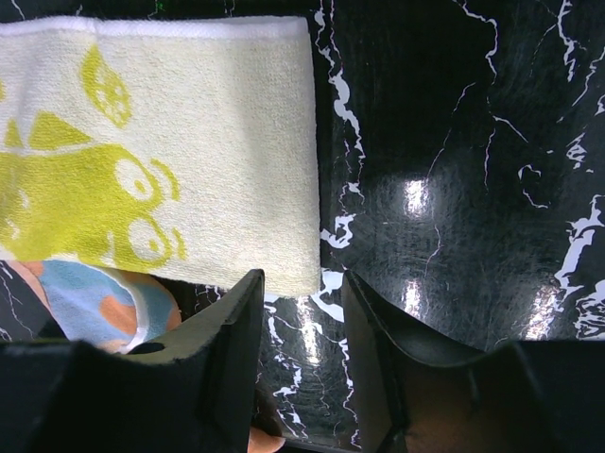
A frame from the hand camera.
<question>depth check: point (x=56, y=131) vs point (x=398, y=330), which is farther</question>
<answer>Point (x=56, y=131)</answer>
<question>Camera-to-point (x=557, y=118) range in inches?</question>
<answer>5.4in</answer>
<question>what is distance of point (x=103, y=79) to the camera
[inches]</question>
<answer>6.2in</answer>
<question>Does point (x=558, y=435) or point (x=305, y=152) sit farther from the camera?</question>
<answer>Point (x=305, y=152)</answer>
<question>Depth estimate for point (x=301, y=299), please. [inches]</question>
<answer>8.9in</answer>
